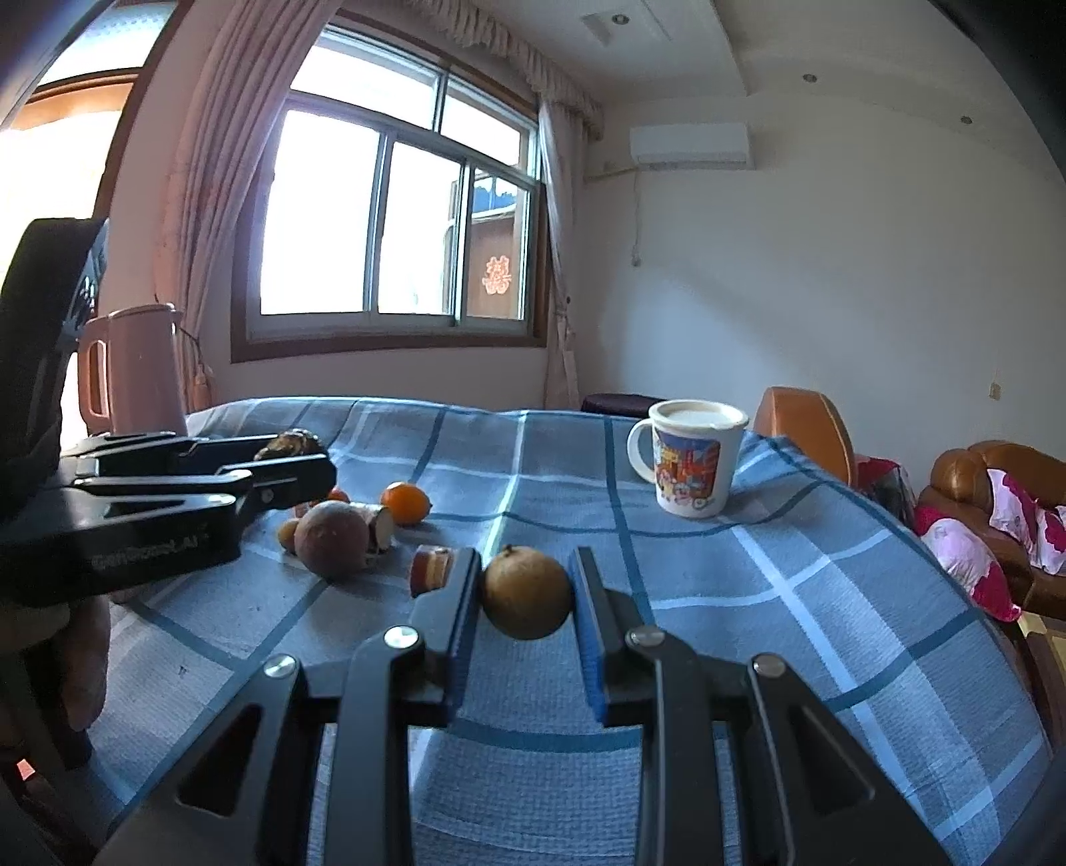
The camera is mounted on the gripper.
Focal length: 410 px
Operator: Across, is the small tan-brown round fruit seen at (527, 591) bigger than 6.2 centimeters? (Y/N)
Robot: N
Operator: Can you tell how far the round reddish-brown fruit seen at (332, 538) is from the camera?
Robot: 22.9 centimeters
